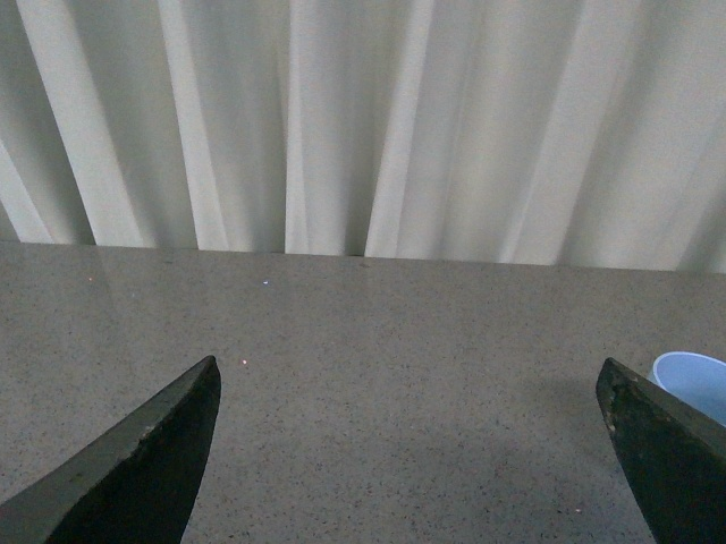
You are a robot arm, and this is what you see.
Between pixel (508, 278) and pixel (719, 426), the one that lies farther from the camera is pixel (508, 278).
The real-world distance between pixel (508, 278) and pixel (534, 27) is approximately 0.315 m.
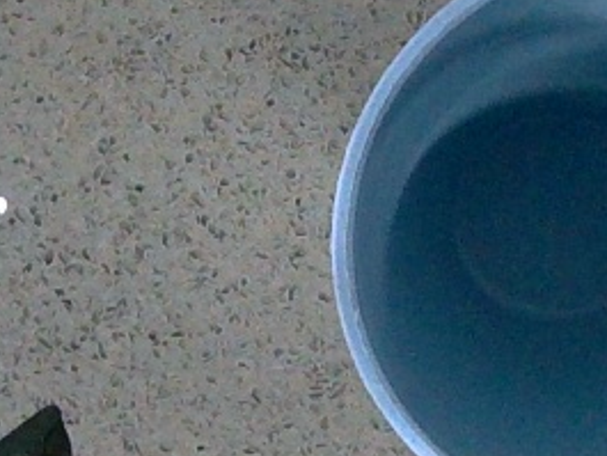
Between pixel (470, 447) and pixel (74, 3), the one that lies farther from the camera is pixel (74, 3).
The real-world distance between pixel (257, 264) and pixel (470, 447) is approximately 0.106 m.
